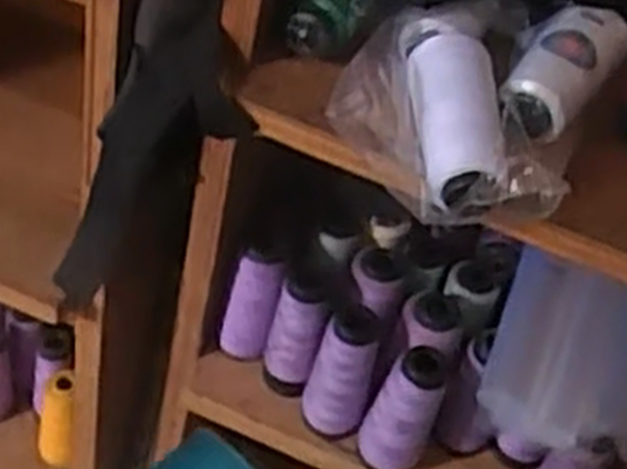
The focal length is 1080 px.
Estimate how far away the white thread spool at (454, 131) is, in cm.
61.3
